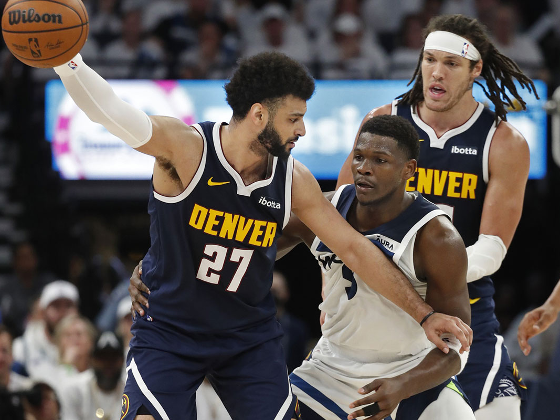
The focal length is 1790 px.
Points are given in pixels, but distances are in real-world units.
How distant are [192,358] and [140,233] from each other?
58.0 feet

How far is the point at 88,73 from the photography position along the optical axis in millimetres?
6707

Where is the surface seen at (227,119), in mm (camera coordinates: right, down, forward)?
(-595, -1026, 20332)

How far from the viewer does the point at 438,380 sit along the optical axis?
704cm

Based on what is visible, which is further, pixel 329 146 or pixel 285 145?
pixel 329 146

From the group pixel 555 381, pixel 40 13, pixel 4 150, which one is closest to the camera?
pixel 40 13

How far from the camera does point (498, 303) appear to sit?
20.4 metres

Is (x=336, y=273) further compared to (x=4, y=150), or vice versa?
(x=4, y=150)

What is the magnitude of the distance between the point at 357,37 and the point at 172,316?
14.9m

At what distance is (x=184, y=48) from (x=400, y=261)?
14.9 meters

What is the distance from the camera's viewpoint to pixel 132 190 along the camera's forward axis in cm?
2118

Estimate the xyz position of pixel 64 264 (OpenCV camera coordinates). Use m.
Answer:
(-2.54, 0.65, 21.20)

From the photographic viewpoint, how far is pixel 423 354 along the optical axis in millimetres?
7528

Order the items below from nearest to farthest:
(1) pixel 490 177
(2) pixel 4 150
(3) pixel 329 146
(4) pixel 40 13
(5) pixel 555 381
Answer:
1. (4) pixel 40 13
2. (1) pixel 490 177
3. (5) pixel 555 381
4. (3) pixel 329 146
5. (2) pixel 4 150

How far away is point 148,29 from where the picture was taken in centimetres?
2246

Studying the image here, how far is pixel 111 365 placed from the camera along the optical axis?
13.5 meters

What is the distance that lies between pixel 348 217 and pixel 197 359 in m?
1.04

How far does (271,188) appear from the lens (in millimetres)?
7262

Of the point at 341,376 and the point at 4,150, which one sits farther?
the point at 4,150

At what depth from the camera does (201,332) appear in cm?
718

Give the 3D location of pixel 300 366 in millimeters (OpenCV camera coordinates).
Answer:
(94, 702, 8039)

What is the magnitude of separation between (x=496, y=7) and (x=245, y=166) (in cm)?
1499

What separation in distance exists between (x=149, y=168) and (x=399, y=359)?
1272 centimetres
